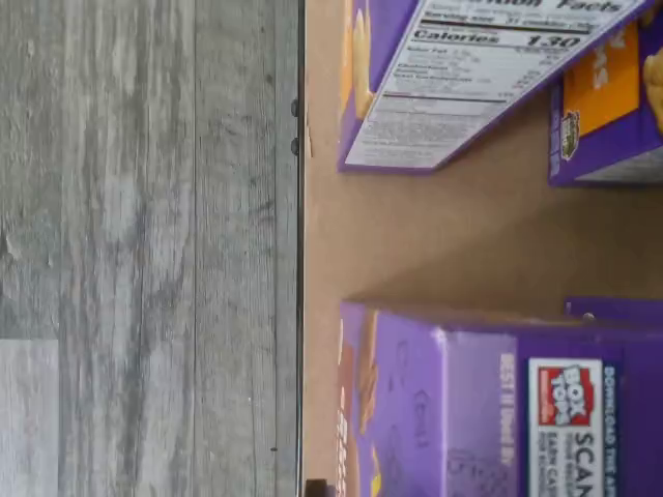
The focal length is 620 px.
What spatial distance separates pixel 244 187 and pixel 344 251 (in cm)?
9.5

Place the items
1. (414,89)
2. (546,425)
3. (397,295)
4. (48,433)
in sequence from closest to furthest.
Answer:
(546,425) < (414,89) < (397,295) < (48,433)

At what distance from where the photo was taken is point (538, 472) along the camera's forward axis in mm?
105

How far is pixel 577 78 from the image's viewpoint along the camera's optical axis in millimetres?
280

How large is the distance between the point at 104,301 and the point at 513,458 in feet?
1.002

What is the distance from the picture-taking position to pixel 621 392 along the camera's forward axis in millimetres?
107

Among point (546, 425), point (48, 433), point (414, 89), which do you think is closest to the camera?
point (546, 425)

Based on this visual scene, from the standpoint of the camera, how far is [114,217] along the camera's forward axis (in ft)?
1.193

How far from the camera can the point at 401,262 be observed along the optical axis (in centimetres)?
30.8

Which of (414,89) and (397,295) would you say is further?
(397,295)

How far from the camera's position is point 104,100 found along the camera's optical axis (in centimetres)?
36.5

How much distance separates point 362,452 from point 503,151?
0.598 feet

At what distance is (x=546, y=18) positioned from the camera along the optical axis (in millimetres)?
126

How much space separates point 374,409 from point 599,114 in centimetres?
16.8

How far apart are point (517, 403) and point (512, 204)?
0.220 meters

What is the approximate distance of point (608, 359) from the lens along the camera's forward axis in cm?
10.7

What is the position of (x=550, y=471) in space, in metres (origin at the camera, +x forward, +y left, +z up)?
(0.105, -0.035, -0.035)

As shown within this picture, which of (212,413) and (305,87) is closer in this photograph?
(305,87)

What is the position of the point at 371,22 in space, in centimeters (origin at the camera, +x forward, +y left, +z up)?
(17.3, -0.9, 6.6)

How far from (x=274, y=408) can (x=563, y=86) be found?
233 mm

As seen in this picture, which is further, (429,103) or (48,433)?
(48,433)

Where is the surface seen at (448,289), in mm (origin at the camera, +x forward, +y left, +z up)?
(309, -53, -15)

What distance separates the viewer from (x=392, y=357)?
15.0cm
